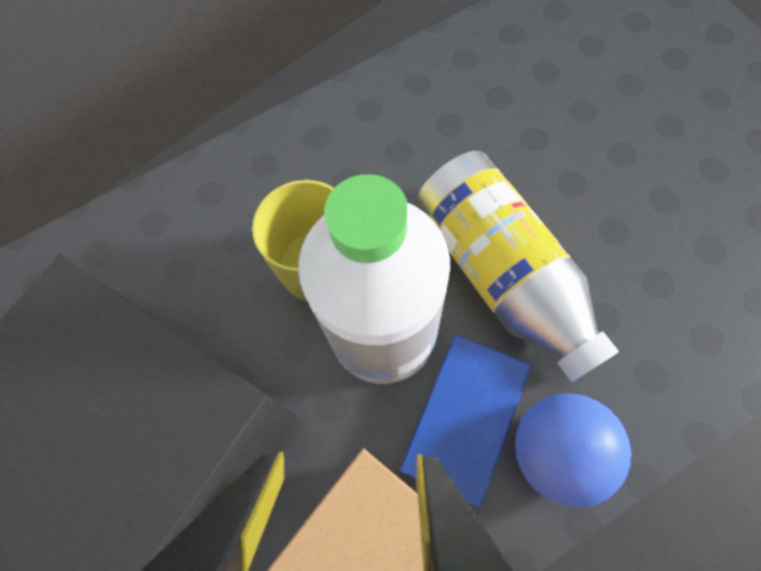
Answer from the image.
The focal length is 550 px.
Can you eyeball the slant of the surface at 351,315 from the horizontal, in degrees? 57
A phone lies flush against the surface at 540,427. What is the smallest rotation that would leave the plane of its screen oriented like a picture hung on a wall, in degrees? 40
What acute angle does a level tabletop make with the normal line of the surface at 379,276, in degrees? 33
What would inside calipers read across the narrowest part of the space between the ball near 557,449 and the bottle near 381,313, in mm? 62
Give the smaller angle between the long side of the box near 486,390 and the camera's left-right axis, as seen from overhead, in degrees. 66
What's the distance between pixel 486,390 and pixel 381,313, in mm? 115
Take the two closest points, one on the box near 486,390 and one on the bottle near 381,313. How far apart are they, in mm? 9
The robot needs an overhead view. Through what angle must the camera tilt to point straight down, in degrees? 21
